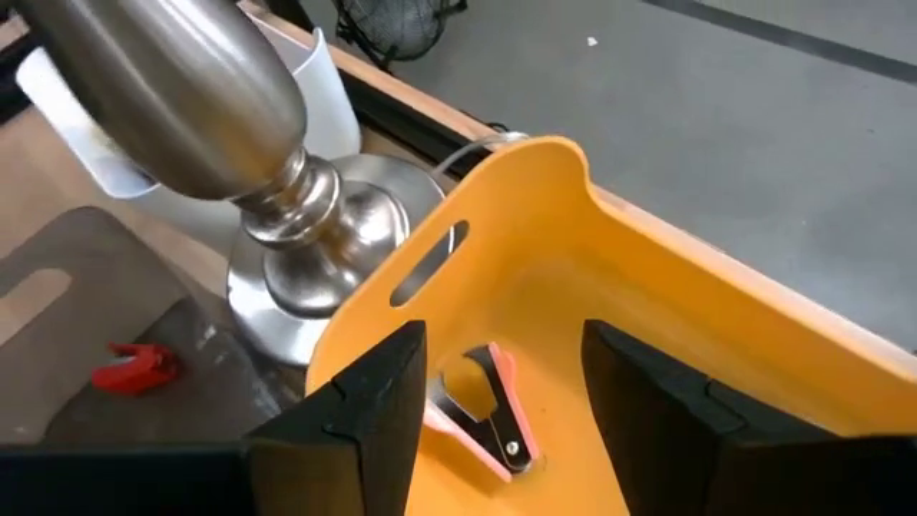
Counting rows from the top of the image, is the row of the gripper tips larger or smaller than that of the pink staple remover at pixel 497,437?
Smaller.
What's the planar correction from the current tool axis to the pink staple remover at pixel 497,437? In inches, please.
Right: 0.1 in; down: 3.4 in.
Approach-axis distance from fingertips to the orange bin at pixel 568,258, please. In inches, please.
Approximately 4.8 in.
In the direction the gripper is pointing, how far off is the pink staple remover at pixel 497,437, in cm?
Approximately 6.4 cm.
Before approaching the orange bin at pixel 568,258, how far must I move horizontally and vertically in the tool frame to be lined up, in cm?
Right: 3.9 cm; down: 2.6 cm.
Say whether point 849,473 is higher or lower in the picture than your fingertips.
Lower.
